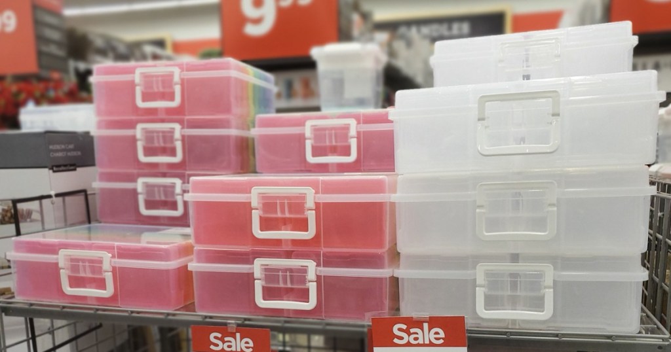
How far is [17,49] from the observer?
2.31 metres

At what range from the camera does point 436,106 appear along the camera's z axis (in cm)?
72

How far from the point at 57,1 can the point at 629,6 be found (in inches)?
108

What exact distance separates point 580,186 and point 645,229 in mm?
104

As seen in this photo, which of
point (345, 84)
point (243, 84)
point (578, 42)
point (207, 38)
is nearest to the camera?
point (578, 42)

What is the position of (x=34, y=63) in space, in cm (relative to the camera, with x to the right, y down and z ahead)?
(-151, -57, 234)

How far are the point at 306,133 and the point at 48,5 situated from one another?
2.23m

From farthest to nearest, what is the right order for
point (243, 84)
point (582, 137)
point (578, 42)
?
point (243, 84), point (578, 42), point (582, 137)

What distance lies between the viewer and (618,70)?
798 mm

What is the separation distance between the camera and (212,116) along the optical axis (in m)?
0.98

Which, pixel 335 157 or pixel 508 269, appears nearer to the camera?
pixel 508 269

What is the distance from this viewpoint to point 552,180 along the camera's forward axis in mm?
673

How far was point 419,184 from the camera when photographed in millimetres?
728

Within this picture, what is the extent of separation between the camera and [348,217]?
76cm

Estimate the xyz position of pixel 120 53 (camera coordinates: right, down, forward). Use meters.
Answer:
(-1.46, -0.83, 3.17)

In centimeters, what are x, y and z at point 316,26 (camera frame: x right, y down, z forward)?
(-7, -59, 185)

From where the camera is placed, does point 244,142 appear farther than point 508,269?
Yes

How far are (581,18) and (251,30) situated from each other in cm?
133

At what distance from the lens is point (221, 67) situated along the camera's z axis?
3.16 feet

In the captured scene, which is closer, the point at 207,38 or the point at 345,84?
the point at 345,84

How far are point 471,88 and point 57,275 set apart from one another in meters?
0.81

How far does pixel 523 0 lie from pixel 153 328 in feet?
13.1

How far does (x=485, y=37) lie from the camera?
83 centimetres
